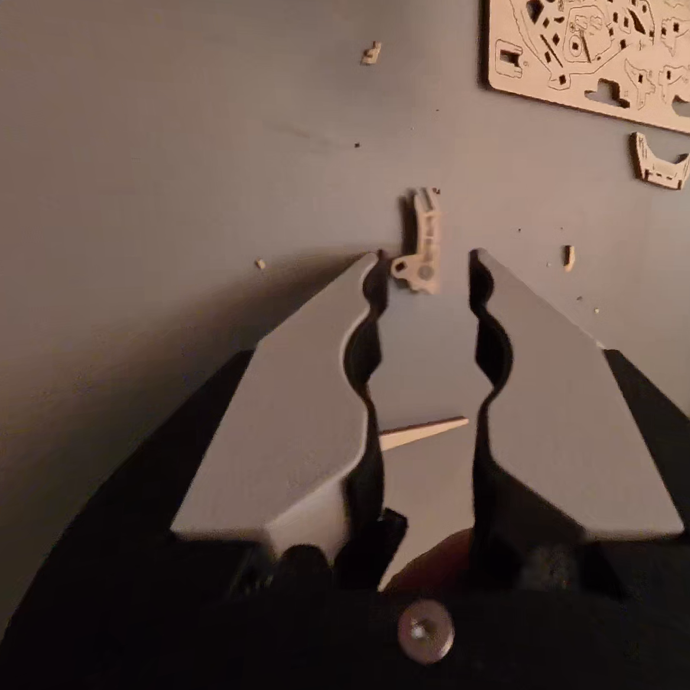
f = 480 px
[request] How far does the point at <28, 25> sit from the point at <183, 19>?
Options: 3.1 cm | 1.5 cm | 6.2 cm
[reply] 3.1 cm
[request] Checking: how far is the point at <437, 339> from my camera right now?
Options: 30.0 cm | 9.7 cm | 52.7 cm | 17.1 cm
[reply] 17.1 cm
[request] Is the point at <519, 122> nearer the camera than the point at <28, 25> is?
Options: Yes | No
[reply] No
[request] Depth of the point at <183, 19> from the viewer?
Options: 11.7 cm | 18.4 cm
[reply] 11.7 cm
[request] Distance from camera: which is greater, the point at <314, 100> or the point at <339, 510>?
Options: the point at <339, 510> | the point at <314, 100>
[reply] the point at <314, 100>
